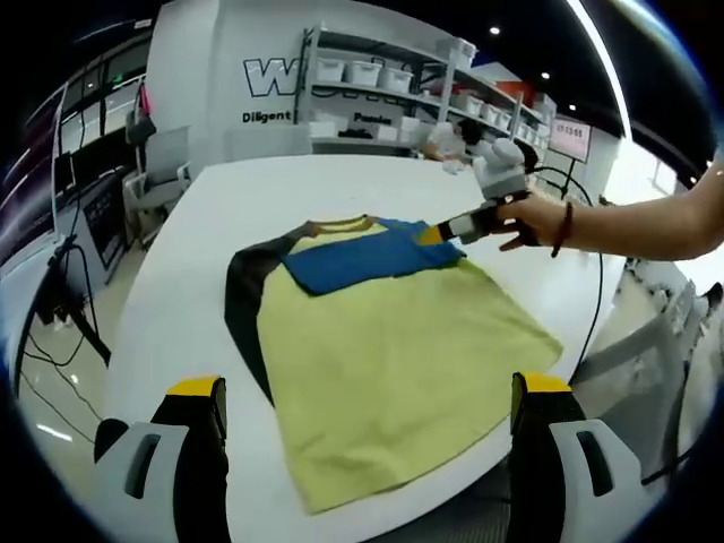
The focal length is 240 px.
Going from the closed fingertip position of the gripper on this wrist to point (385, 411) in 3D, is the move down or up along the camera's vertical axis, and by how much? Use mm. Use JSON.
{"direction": "down", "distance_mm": 77}

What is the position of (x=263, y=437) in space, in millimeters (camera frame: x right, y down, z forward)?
(-90, 143, 156)

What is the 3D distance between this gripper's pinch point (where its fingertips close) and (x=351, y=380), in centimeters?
10.6

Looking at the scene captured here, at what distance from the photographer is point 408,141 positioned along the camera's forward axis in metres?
2.346

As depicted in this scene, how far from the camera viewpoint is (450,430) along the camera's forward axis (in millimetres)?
178

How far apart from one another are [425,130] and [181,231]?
266.2 cm

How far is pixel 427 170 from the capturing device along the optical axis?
1041 millimetres

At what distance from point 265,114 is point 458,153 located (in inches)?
82.17

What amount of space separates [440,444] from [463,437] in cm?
2.5

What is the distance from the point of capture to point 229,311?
0.830ft

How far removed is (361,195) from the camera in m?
0.616

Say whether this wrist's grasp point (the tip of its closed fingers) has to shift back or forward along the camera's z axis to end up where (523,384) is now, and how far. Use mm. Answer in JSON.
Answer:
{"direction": "back", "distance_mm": 46}

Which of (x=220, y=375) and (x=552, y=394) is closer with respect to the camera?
(x=552, y=394)

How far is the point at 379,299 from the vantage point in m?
0.308

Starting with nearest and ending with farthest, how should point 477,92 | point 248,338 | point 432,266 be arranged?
point 248,338 < point 432,266 < point 477,92

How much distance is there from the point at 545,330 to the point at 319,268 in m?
0.360

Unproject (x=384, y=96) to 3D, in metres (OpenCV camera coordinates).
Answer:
(0.208, -2.179, 2.421)

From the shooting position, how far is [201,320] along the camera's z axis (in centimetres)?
24.0

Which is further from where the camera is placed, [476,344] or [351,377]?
[476,344]

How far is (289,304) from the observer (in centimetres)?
27.0

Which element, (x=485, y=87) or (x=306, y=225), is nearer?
(x=306, y=225)

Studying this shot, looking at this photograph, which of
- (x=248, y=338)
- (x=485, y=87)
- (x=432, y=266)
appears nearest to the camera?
(x=248, y=338)

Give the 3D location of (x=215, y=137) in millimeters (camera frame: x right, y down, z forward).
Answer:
(-1570, -1379, 1823)

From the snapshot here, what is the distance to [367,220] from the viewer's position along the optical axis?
472 millimetres

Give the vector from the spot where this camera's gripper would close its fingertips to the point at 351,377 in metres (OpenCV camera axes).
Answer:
(-0.013, 0.053, 0.092)

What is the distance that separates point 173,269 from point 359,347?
323 mm

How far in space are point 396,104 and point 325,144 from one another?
117.2cm
